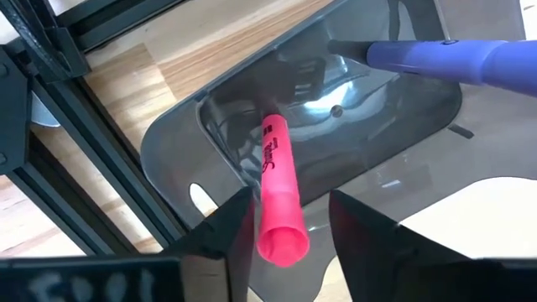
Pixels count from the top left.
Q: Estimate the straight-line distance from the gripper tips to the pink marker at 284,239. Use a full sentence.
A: The pink marker at 284,239 sits 22 millimetres from the gripper's fingertips.
